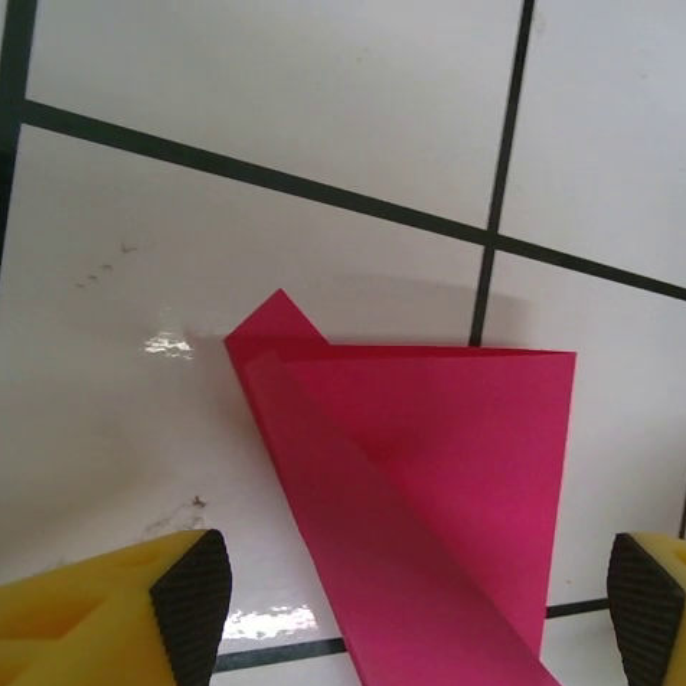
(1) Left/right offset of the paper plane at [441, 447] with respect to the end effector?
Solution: Something like 0.5cm right.
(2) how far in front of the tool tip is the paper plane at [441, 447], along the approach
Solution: Estimated 3.7cm.
